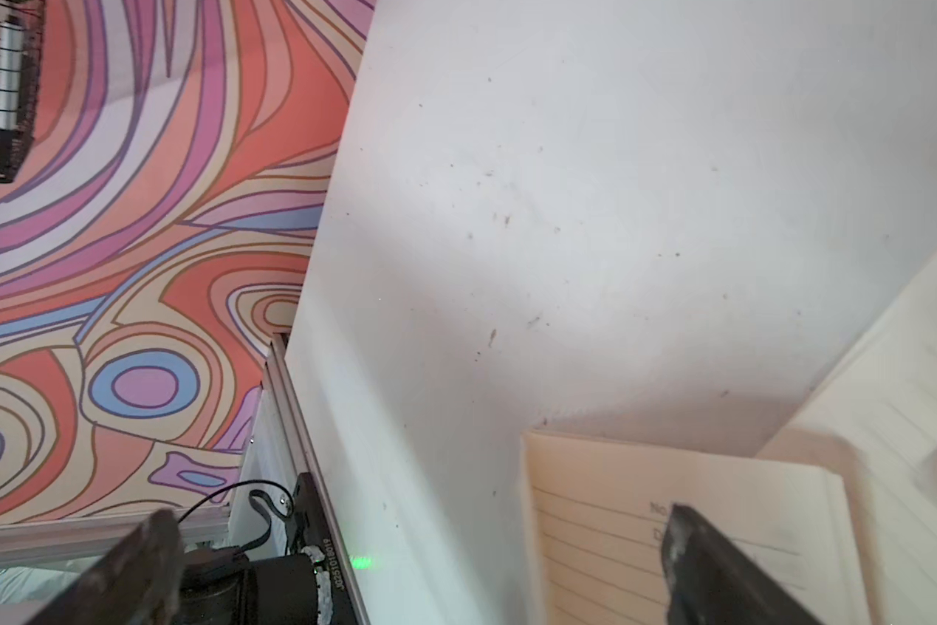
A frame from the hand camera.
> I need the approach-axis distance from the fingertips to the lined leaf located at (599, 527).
8.0 centimetres
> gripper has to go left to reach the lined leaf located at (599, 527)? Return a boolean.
false
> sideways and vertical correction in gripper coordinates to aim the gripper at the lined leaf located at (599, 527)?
right: 7.3 centimetres; down: 10.5 centimetres
